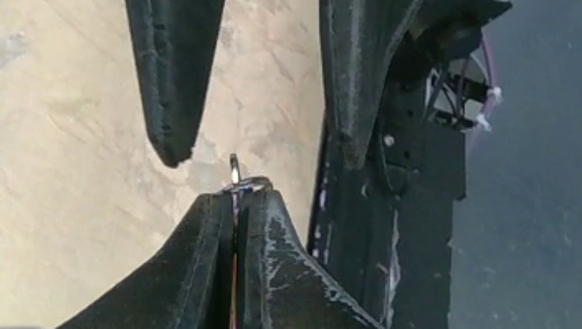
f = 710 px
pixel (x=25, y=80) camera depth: 49.9cm.
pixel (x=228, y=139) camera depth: 54.3cm.
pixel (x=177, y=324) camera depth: 8.2cm.
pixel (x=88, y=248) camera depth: 47.3cm.
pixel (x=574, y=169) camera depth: 65.7cm.
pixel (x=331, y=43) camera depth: 12.9cm.
